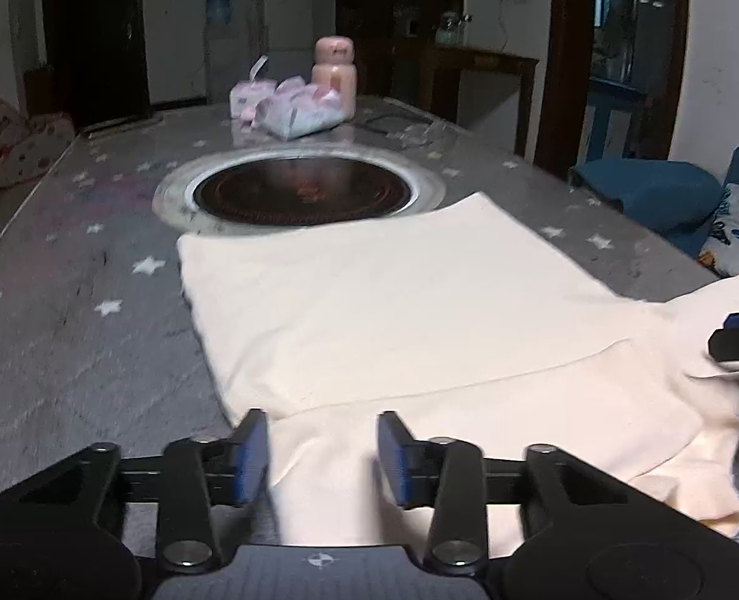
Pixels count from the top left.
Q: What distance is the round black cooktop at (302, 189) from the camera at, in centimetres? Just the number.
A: 48.1
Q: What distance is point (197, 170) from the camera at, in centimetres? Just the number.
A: 52.5
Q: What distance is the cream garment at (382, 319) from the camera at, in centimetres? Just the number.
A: 27.1
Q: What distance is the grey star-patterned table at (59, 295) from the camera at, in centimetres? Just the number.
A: 28.5
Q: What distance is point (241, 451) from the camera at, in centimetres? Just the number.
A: 10.3
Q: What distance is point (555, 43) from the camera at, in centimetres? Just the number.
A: 205.2
